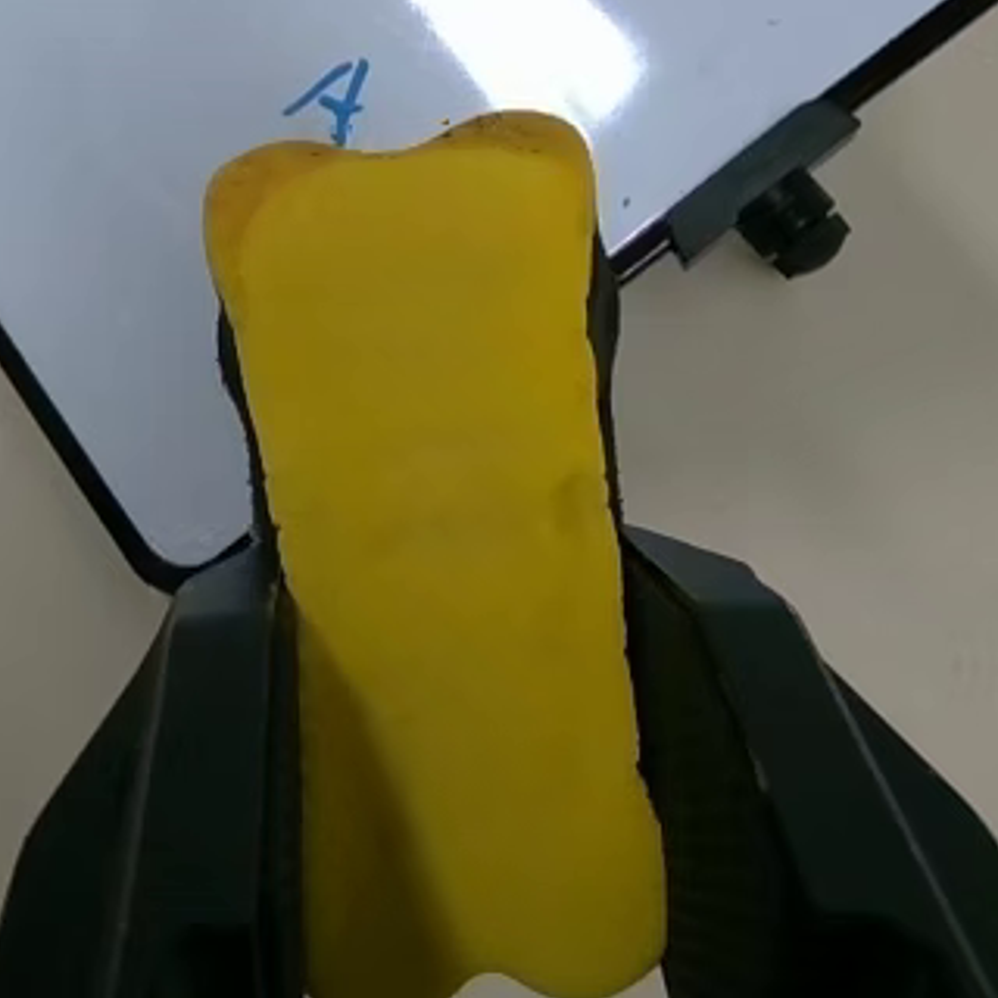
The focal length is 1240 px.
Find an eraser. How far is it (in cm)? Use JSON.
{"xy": [444, 600], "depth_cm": 8.3}
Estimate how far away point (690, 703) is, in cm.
7.7
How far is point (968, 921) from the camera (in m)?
0.062
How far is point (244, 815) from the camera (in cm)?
6.5
